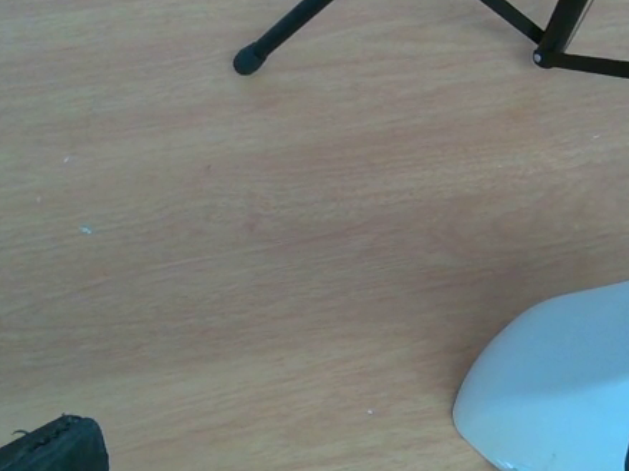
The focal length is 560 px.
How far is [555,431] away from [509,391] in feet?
0.089

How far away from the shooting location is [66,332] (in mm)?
357

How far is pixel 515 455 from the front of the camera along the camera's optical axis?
28.2cm

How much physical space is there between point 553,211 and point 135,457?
311 millimetres

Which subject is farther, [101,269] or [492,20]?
[492,20]

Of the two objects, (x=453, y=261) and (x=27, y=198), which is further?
(x=27, y=198)

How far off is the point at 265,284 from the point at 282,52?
0.643ft

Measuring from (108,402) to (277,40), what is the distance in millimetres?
266

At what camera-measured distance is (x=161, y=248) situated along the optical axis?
380mm

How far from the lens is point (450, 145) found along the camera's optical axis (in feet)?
1.340

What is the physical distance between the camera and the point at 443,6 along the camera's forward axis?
1.537 feet

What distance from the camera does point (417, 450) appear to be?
0.318m

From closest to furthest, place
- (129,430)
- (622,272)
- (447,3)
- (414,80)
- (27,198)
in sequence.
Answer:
(129,430) < (622,272) < (27,198) < (414,80) < (447,3)

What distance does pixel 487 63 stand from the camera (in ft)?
1.446

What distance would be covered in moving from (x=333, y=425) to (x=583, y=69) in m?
0.288

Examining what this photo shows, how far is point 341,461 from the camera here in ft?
1.039

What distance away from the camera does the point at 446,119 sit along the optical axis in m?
0.418

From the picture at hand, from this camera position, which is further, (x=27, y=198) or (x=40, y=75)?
(x=40, y=75)

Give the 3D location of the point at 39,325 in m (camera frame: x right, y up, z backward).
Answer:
(-0.170, -0.056, -0.360)

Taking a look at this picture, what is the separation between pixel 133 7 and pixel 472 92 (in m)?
0.283

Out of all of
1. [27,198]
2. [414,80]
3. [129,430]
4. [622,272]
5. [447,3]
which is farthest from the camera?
[447,3]

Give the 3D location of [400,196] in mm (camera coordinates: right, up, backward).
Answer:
(61, 27, -391)

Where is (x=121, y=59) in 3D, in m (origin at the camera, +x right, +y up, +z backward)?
(-0.149, 0.137, -0.452)
